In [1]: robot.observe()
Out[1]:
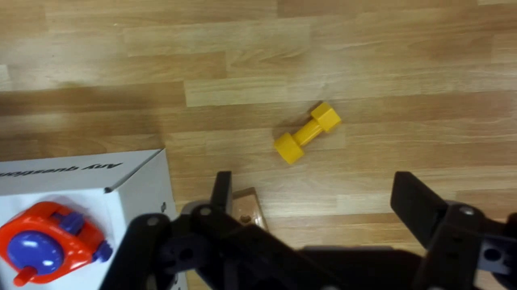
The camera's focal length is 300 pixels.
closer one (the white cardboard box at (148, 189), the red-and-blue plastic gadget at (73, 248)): the red-and-blue plastic gadget
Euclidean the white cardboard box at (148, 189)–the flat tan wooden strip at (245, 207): 11.2 cm
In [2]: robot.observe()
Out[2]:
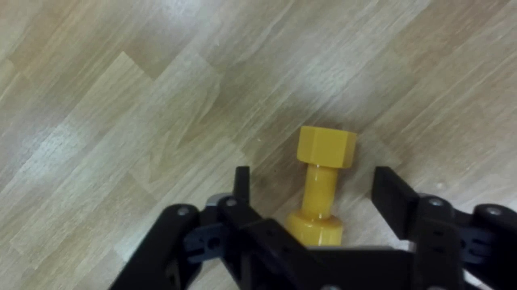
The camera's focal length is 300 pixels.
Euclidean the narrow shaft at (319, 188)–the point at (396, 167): 5.1 cm
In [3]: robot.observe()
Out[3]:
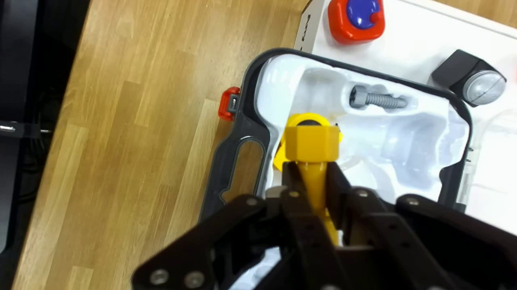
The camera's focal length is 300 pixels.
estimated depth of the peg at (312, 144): 16.1 cm
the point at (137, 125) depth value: 40.1 cm
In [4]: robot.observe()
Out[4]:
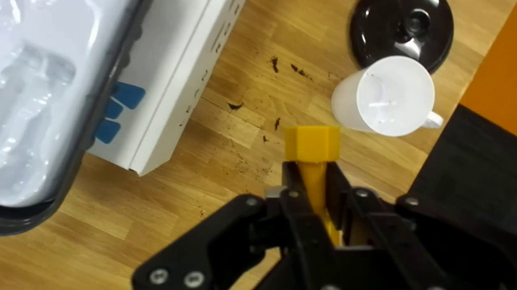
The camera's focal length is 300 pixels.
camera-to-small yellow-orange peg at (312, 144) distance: 16.1 cm
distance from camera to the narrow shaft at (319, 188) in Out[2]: 15.3 cm
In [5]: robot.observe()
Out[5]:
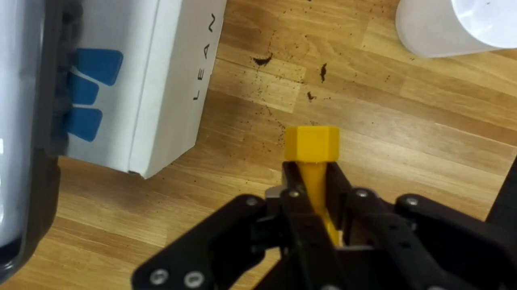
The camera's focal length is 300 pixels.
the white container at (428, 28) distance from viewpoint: 20.0 cm
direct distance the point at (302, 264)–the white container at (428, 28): 19.4 cm
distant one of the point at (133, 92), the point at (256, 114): the point at (256, 114)
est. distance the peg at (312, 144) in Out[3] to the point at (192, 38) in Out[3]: 30.7 cm
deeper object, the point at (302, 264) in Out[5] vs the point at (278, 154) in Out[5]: the point at (278, 154) in Out[5]
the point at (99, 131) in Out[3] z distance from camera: 39.4 cm
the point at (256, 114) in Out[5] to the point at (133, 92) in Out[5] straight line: 13.3 cm
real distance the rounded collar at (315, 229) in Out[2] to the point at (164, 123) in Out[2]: 10.8 cm
